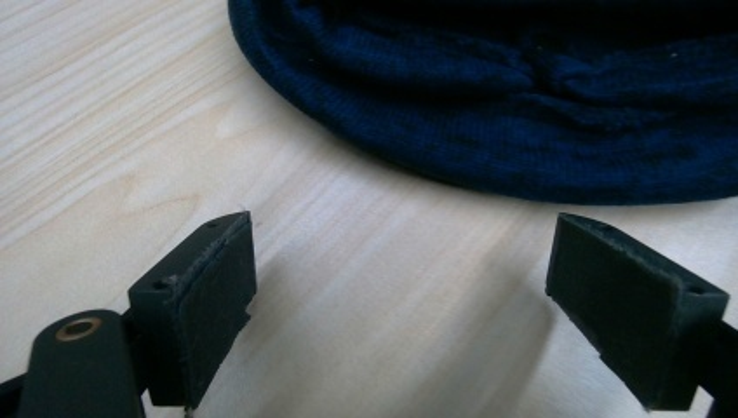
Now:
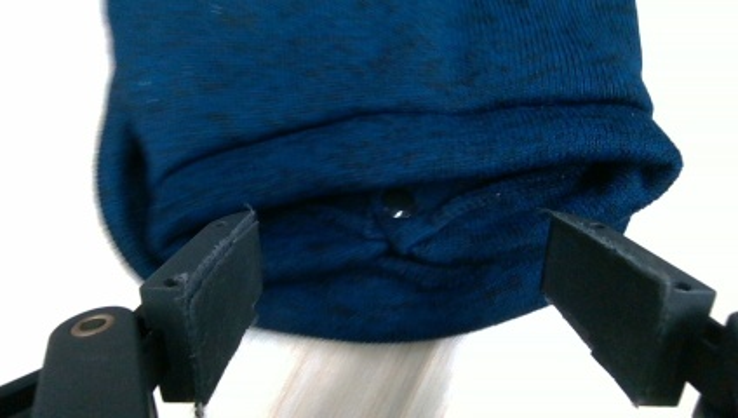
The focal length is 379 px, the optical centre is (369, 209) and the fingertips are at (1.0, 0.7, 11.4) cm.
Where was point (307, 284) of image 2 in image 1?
[428, 110]
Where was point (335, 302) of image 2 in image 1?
[457, 132]
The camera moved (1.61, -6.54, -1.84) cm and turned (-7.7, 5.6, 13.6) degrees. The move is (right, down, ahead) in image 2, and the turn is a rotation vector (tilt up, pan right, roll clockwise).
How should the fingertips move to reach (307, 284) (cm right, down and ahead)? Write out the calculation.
Match in image 1: (428, 110)
Lens distortion: small
With the camera's turn undone = (428, 110) rotated by (7.7, -5.6, -13.6) degrees = (361, 47)
Parallax in y = 47 - 284 = -237 px
Pixels from centre = 47 - 209 = -162 px
Depth = (focal length * move down - pixels from centre * move ahead) / parallax = (379 * (-6.54) - (-162) * (-1.84)) / (-237) = (-2478.66 - 298.08) / (-237) = -2776.74 / (-237) = 11.7 cm
Right of the camera = (x - centre x) * depth / focal length = (307 - 369) * 11.7 / 379 = -1.9 cm
Down from the camera = (y - centre y) * depth / focal length = (284 - 209) * 11.7 / 379 = 2.3 cm
From the fingertips = (right, down, depth) - fingertips = (-1.9, 2.3, 11.7) - (1.0, 0.7, 11.4) = (-2.9, 1.6, 0.3) cm
Is that point where the fingertips would close? maybe
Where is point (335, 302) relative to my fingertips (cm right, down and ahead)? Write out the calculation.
Match in image 1: (457, 132)
Lens distortion: small
With the camera's turn undone = (457, 132) rotated by (7.7, -5.6, -13.6) degrees = (395, 64)
Parallax in y = 64 - 302 = -238 px
Pixels from centre = 64 - 209 = -145 px
Depth = (focal length * move down - pixels from centre * move ahead) / parallax = (379 * (-6.54) - (-145) * (-1.84)) / (-238) = (-2478.66 - 266.8) / (-238) = -2745.46 / (-238) = 11.5 cm
Right of the camera = (x - centre x) * depth / focal length = (335 - 369) * 11.5 / 379 = -1.0 cm
Down from the camera = (y - centre y) * depth / focal length = (302 - 209) * 11.5 / 379 = 2.8 cm
From the fingertips = (right, down, depth) - fingertips = (-1.0, 2.8, 11.5) - (1.0, 0.7, 11.4) = (-2.0, 2.1, 0.1) cm
Is that point where the fingertips would close? no
